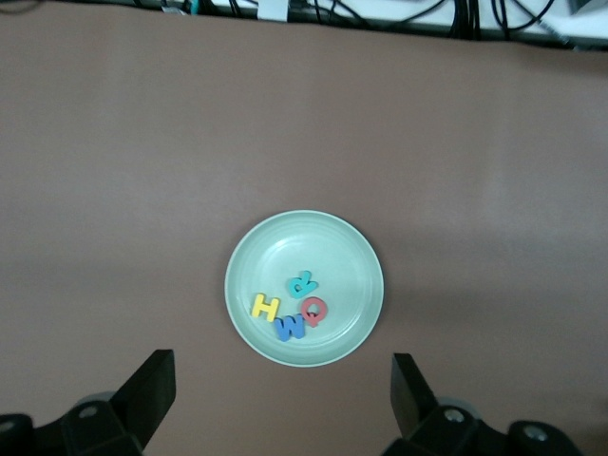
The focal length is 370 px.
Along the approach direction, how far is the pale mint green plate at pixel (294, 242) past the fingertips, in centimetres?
Looks like 32.1 cm.
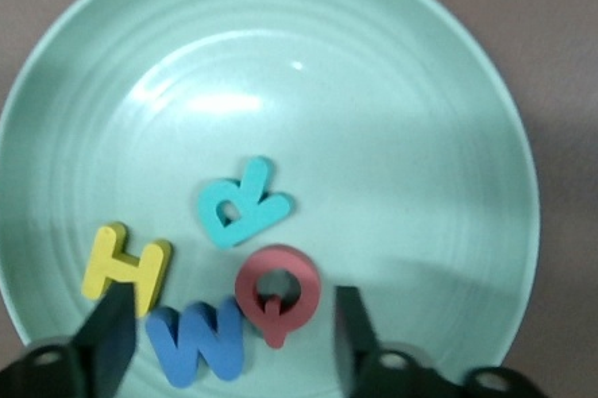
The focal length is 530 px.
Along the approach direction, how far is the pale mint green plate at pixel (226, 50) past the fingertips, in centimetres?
Looks like 4.9 cm.
